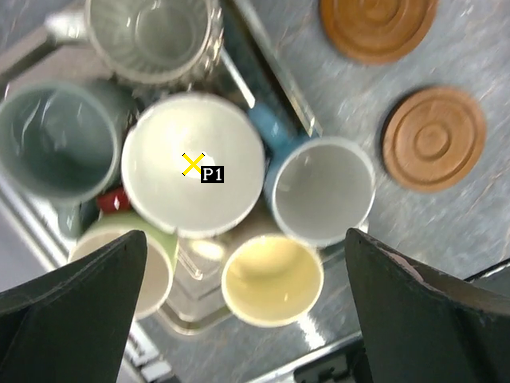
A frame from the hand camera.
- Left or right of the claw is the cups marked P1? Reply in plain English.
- My answer: left.
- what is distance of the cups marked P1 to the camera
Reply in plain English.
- Approximately 32.4 cm.
